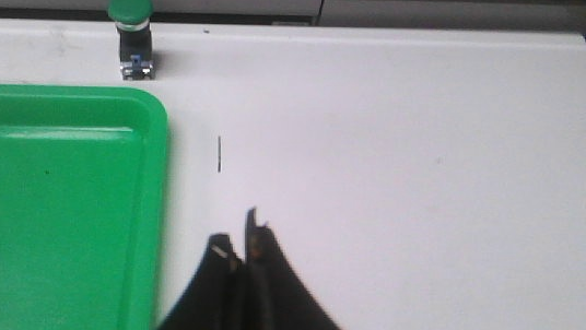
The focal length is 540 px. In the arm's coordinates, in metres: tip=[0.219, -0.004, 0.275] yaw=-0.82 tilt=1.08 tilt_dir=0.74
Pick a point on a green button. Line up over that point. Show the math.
Green button: at (130, 8)
Where the gripper would land: below the picture
Gap right in the picture ≈ -0.087 m
Gap up in the picture ≈ 0.319 m
Picture right, in the arm's axes = (cos(yaw), sin(yaw)) = (cos(-0.82), sin(-0.82)) = (0.682, -0.731)
Picture up, in the arm's axes = (-sin(yaw), cos(yaw)) = (0.731, 0.682)
Move = gap right × picture right + gap up × picture up = -0.087 × (0.682, -0.731) + 0.319 × (0.731, 0.682) = (0.174, 0.281) m
Goal = tip + move = (0.219, -0.004) + (0.174, 0.281) = (0.393, 0.277) m
Length of the move = √(0.174² + 0.281²) = 0.331 m
Lined up before the move (within 0.02 m)? 0.331 ≥ 0.02, so no
